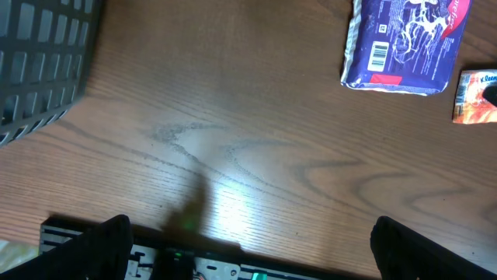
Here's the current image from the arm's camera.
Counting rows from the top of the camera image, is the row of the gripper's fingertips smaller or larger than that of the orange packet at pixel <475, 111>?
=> Larger.
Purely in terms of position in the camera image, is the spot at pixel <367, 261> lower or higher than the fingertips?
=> Lower.
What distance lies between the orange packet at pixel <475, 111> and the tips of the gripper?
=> About 0.43 metres.
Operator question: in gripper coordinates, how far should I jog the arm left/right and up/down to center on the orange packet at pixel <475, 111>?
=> 0.33 metres to the right / 0.05 metres down.
